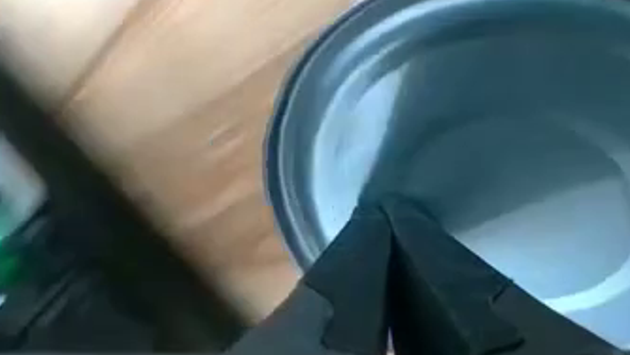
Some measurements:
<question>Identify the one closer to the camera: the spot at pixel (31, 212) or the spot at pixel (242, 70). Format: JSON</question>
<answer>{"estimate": "spot at pixel (242, 70)"}</answer>
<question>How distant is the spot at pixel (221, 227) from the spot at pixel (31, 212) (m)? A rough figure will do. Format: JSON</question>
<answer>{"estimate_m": 0.05}</answer>
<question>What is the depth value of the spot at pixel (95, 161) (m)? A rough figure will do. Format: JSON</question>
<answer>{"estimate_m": 0.17}</answer>
